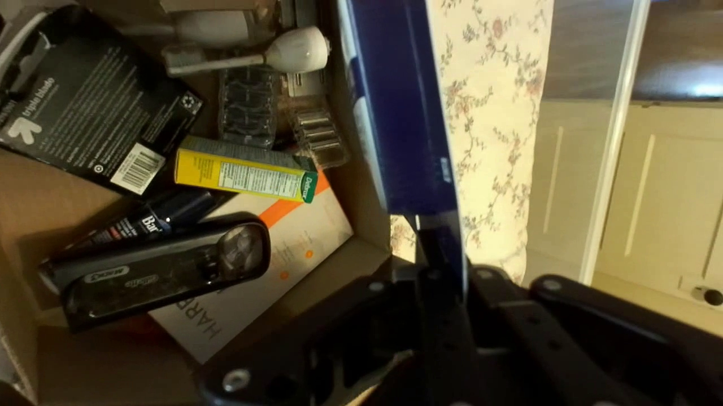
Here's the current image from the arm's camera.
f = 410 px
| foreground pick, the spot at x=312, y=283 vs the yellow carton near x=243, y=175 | the yellow carton near x=243, y=175 |
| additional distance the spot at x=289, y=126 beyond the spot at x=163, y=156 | 90 millimetres |
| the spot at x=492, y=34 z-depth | 516 millimetres |
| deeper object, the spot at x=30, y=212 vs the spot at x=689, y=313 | the spot at x=689, y=313 |
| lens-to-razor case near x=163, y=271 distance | 320 millimetres |
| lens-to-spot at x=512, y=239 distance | 681 millimetres |
